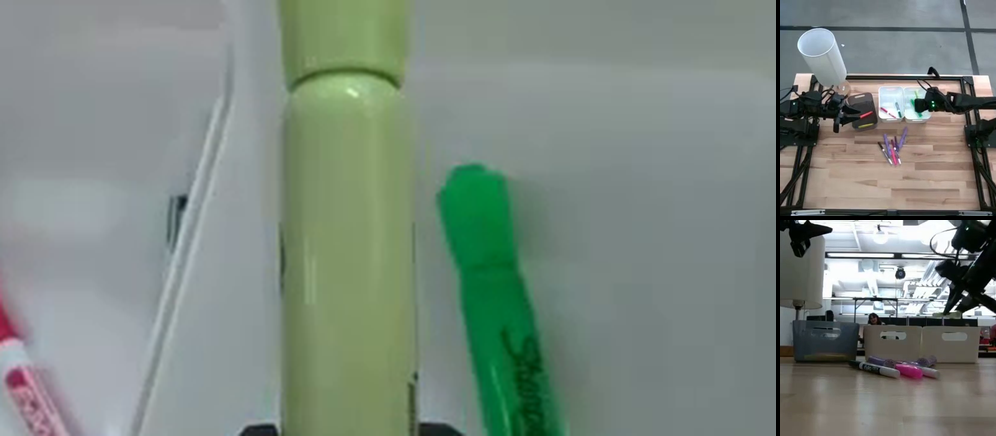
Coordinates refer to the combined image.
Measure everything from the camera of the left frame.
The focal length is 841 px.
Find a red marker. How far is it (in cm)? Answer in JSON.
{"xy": [16, 377], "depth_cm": 26.9}
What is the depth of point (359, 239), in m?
0.096
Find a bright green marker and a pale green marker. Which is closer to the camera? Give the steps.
Bright green marker: pixel (499, 376), depth ≈ 19.2 cm
Pale green marker: pixel (344, 342), depth ≈ 9.5 cm
Compare the depths: 9.5 < 19.2
Answer: pale green marker
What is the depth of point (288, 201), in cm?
10.0
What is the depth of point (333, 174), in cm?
9.8
